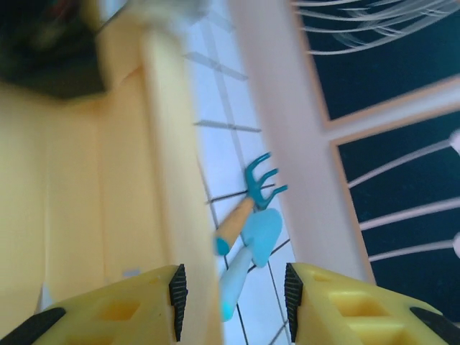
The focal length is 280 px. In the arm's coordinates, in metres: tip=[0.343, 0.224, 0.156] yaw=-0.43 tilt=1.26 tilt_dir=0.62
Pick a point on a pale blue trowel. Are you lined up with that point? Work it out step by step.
Pale blue trowel: pixel (261, 231)
Spot straight below the gripper: (27, 304)
Gap right in the image ~ 0.259 m
Gap up in the image ~ 0.108 m
Image right, in the arm's axes = (cos(yaw), sin(yaw)) = (cos(-0.43), sin(-0.43)) = (0.909, -0.417)
Image up, in the arm's axes = (-sin(yaw), cos(yaw)) = (0.417, 0.909)
Move = gap right * image right + gap up * image up = 0.259 * (0.909, -0.417) + 0.108 * (0.417, 0.909) = (0.280, -0.010) m
New position = tip + move = (0.343, 0.224) + (0.280, -0.010) = (0.623, 0.214) m
Length of the move = sqrt(0.280**2 + (-0.010)**2) = 0.280 m
Lined up (within 0.02 m)? 0.280 >= 0.02, so no
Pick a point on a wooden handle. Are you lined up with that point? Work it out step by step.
Wooden handle: pixel (228, 230)
Spot straight below the gripper: (27, 304)
Gap right in the image ~ 0.172 m
Gap up in the image ~ 0.085 m
Image right, in the arm's axes = (cos(yaw), sin(yaw)) = (cos(-0.43), sin(-0.43)) = (0.909, -0.417)
Image up, in the arm's axes = (-sin(yaw), cos(yaw)) = (0.417, 0.909)
Move = gap right * image right + gap up * image up = 0.172 * (0.909, -0.417) + 0.085 * (0.417, 0.909) = (0.192, 0.006) m
New position = tip + move = (0.343, 0.224) + (0.192, 0.006) = (0.535, 0.230) m
Length of the move = sqrt(0.192**2 + 0.006**2) = 0.192 m
Lined up (within 0.02 m)? 0.192 >= 0.02, so no
